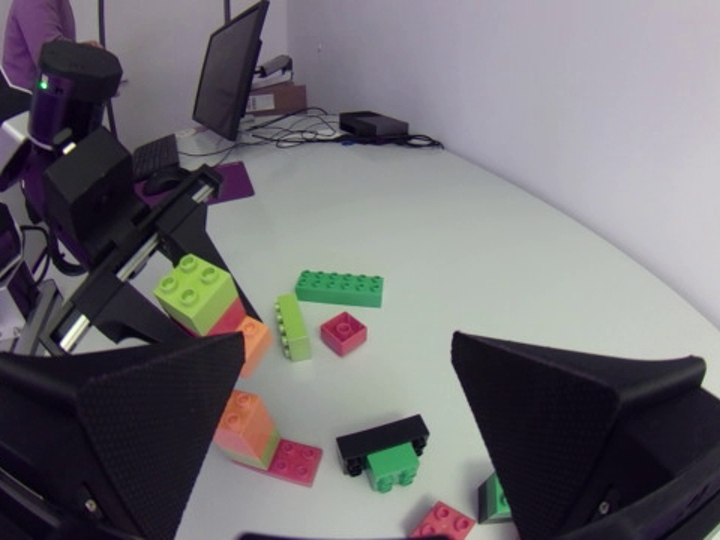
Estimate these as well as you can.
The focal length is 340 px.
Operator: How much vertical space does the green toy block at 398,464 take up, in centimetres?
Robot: 3 cm.
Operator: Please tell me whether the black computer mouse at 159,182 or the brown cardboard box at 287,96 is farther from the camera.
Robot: The brown cardboard box.
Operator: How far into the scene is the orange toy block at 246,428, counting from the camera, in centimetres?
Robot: 18 cm.
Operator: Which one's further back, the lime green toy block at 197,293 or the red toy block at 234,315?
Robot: The red toy block.
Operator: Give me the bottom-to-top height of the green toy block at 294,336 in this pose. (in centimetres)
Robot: 3 cm.
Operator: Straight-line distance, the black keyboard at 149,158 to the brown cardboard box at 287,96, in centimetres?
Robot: 134 cm.
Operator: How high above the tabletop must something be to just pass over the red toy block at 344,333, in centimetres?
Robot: 2 cm.
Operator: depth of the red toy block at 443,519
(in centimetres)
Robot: 16 cm.
